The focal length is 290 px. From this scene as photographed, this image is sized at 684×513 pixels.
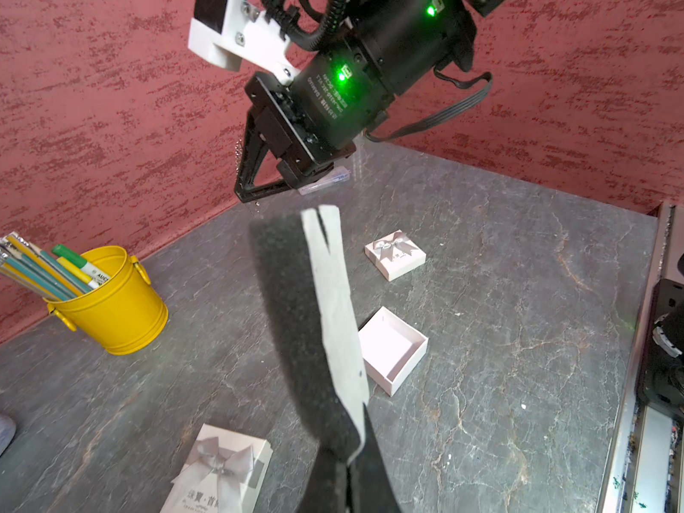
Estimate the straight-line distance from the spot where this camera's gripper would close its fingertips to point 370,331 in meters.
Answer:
0.305

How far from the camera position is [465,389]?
339 millimetres

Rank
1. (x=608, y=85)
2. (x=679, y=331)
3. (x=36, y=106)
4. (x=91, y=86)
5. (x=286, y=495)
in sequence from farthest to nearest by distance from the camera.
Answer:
(x=608, y=85), (x=91, y=86), (x=36, y=106), (x=679, y=331), (x=286, y=495)

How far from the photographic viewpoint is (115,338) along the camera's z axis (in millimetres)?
401

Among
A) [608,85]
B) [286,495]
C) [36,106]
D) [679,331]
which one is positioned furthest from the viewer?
[608,85]

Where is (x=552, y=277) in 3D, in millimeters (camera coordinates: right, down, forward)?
(322, 30, 435)

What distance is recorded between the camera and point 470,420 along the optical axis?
0.317 m

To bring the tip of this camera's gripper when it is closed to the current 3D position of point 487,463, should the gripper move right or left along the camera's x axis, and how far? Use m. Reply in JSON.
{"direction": "right", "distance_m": 0.145}

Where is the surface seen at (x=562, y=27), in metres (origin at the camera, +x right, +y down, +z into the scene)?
(0.380, -0.370, 0.486)

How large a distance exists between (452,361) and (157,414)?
370 mm

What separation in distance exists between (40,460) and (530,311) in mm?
628

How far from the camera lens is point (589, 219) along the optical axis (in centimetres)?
51.4

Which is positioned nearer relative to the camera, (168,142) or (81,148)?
(81,148)

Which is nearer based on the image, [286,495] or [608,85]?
[286,495]

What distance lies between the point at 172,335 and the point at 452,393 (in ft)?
1.300

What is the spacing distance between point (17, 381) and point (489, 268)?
706mm

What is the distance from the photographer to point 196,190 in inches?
24.39

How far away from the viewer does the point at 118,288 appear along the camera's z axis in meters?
0.373

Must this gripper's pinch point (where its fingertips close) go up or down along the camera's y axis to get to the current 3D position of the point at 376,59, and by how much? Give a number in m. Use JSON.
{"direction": "up", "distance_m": 0.162}

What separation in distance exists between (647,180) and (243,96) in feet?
2.616

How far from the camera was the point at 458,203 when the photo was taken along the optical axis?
1.927 feet

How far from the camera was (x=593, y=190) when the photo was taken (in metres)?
0.580

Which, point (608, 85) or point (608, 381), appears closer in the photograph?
point (608, 381)

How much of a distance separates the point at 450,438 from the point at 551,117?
0.591 m

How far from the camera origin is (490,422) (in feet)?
1.027

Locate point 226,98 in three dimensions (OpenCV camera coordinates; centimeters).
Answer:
(-23.4, -30.0, 58.9)

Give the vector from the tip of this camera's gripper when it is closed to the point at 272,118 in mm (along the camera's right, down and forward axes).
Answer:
(-46, -132, 88)
